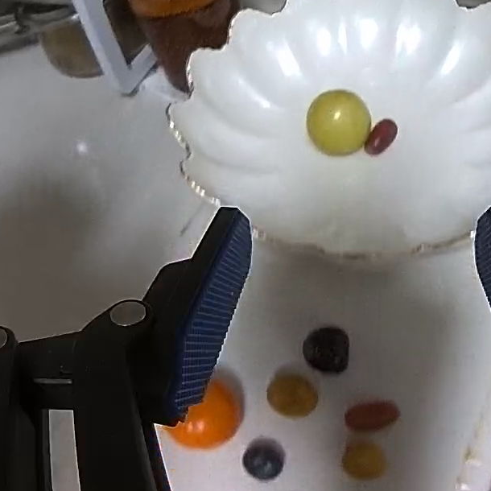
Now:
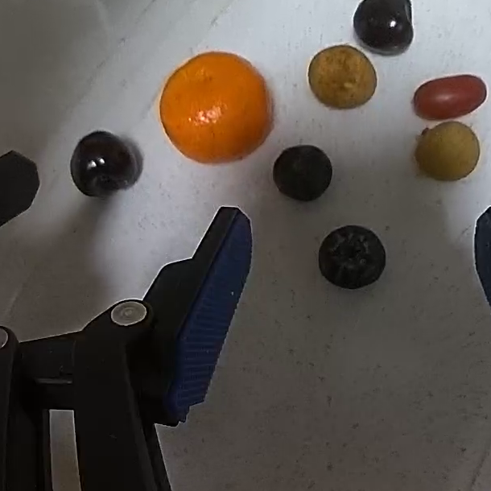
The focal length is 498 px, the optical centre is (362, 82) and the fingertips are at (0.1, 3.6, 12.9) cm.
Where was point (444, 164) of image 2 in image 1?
[360, 472]
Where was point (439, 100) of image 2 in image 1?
[362, 421]
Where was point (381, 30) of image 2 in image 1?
[324, 360]
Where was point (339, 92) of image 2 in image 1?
[288, 413]
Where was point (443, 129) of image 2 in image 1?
[361, 449]
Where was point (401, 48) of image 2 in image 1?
[338, 372]
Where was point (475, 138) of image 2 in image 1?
[383, 458]
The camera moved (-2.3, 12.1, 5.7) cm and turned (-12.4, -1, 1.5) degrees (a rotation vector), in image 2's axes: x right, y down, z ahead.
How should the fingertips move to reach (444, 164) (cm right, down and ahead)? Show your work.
In image 1: (360, 472)
Lens distortion: too large to triangulate
Depth by eye ≈ 17.6 cm
Right of the camera = (x - centre x) * depth / focal length = (444 - 362) * 17.6 / 498 = 2.9 cm
Down from the camera = (y - centre y) * depth / focal length = (164 - 82) * 17.6 / 498 = 2.9 cm
From the fingertips = (right, down, depth) - fingertips = (2.9, 2.9, 17.6) - (0.1, 3.6, 12.9) = (2.8, -0.7, 4.7) cm
Between the fingers? no
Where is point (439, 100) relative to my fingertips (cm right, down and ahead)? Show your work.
In image 1: (362, 421)
Lens distortion: too large to triangulate
Depth by eye ≈ 19.6 cm
Right of the camera = (x - centre x) * depth / focal length = (439 - 362) * 19.6 / 498 = 3.0 cm
Down from the camera = (y - centre y) * depth / focal length = (100 - 82) * 19.6 / 498 = 0.7 cm
From the fingertips = (right, down, depth) - fingertips = (3.0, 0.7, 19.6) - (0.1, 3.6, 12.9) = (2.9, -2.9, 6.7) cm
Between the fingers? no
